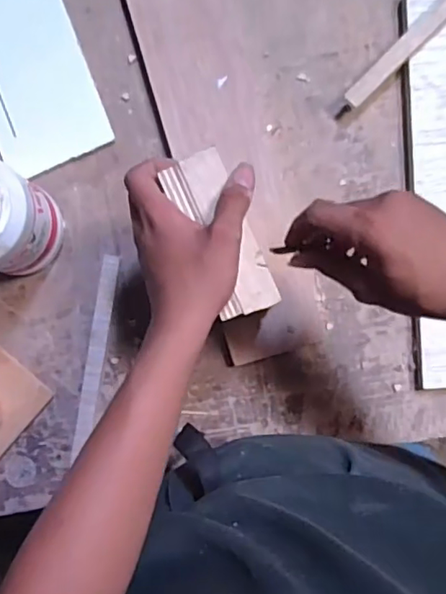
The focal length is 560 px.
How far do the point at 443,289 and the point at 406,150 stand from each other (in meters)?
0.29

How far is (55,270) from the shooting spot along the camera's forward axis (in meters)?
0.62

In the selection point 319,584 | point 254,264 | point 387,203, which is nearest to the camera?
point 319,584

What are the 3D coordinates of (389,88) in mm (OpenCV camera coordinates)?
(172, -214, 627)

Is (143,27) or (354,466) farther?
(143,27)

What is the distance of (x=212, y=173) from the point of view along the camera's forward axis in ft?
1.45

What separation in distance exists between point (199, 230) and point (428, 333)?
30.6 cm

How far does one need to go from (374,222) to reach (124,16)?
1.331 feet

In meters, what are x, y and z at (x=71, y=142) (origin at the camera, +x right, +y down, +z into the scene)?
(-0.163, -0.163, 0.617)

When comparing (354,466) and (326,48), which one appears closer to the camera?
(354,466)

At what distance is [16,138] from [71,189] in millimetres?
81

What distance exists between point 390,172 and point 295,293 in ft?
0.53

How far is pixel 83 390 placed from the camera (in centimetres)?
60.3

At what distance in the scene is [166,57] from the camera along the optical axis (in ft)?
1.99

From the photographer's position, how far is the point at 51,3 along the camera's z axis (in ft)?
2.06

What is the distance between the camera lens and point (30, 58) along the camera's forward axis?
0.62 meters

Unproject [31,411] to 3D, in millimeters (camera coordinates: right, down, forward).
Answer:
(-214, 128, 610)

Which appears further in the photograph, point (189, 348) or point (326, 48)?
point (326, 48)

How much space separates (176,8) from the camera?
61.4 cm

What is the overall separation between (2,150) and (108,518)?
0.43 metres

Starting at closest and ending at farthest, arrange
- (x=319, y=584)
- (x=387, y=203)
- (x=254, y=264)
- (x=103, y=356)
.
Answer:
1. (x=319, y=584)
2. (x=387, y=203)
3. (x=254, y=264)
4. (x=103, y=356)

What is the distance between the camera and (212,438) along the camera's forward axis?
2.010 feet

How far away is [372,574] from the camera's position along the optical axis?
27.1cm
